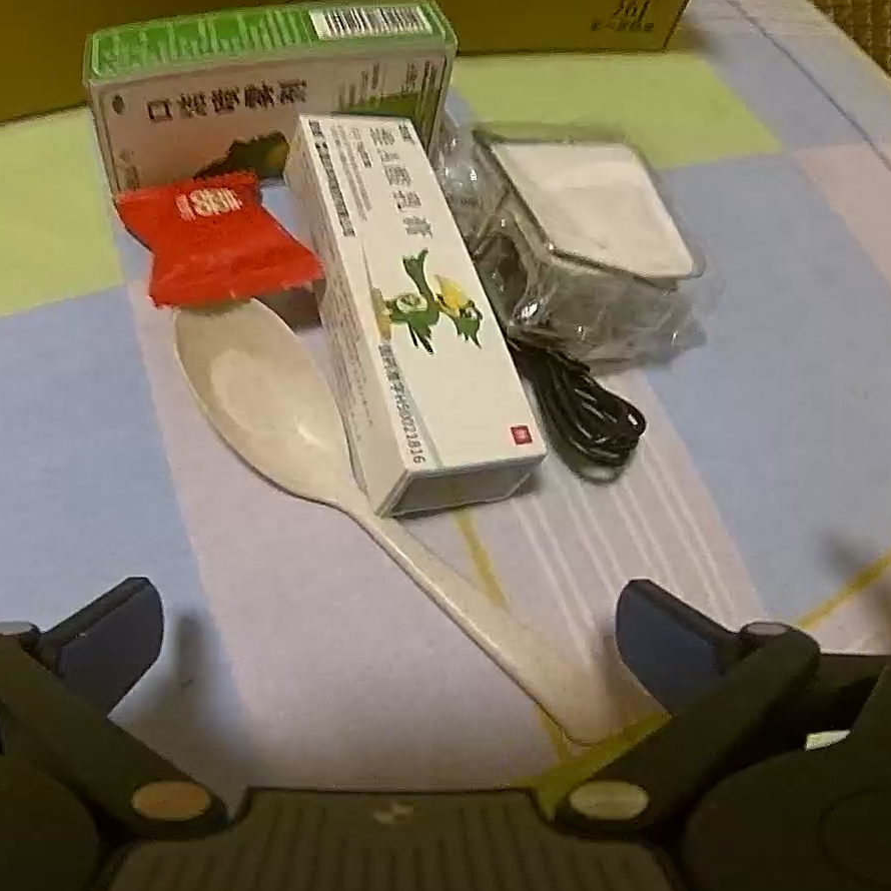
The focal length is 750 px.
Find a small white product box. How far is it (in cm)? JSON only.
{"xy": [433, 401], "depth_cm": 18.1}
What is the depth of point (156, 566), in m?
0.18
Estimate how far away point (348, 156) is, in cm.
21.9
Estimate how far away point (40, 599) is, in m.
0.17
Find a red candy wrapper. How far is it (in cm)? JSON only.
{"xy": [210, 234], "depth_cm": 20.3}
